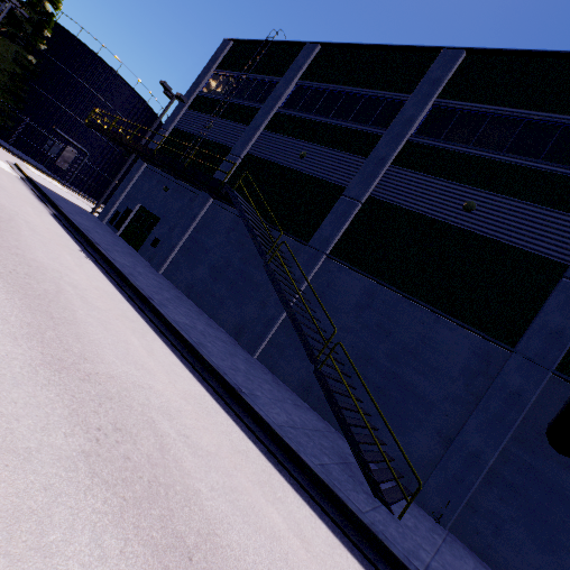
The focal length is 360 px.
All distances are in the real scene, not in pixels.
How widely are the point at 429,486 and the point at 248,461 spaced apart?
6091 millimetres

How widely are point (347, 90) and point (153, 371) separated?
1599cm

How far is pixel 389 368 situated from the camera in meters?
11.6

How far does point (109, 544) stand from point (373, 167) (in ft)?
47.2

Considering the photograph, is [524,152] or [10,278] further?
[524,152]

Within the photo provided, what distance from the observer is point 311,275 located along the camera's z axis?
14215mm

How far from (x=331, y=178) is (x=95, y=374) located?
41.7 ft

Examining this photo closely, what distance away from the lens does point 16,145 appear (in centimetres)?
3436

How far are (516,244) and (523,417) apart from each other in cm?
512

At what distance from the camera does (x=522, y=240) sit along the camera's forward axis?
11139 mm

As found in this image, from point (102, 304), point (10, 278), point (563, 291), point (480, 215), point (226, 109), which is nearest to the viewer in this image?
point (10, 278)

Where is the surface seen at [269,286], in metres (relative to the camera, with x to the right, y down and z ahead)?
(-0.66, 0.08, 15.13)

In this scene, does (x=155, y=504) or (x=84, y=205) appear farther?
(x=84, y=205)

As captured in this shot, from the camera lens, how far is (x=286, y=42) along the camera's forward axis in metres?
20.9

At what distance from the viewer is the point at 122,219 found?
22.7m

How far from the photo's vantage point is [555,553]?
27.1 ft

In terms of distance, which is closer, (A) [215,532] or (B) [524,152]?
(A) [215,532]

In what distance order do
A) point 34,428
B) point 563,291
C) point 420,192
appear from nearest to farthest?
point 34,428 → point 563,291 → point 420,192

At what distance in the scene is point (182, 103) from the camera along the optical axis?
79.5ft

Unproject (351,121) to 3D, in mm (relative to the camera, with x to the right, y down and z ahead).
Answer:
(3001, -7375, 16426)

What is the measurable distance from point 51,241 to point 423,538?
1327 centimetres

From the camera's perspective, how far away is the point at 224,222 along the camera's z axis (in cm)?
1800

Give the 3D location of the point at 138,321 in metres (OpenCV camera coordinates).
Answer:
(-4.04, 1.01, 9.81)
